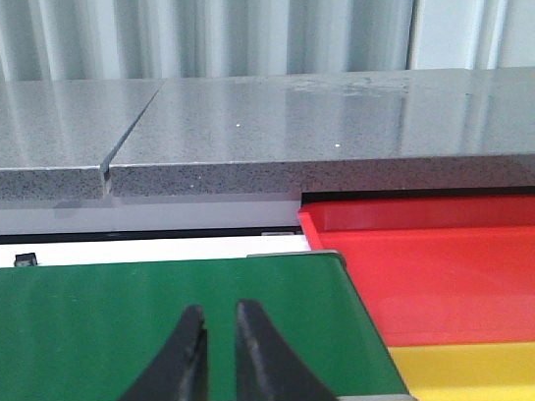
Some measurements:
measured fingertip distance to the red tray at x=442, y=267:
16.5 in.
the yellow tray at x=474, y=388 side relative to gripper (left/right):
Right.
the yellow tray at x=474, y=388 depth:
13.1 in.
the yellow tray at x=474, y=388 vertical misalignment, end effector frame:
6.4 in down.
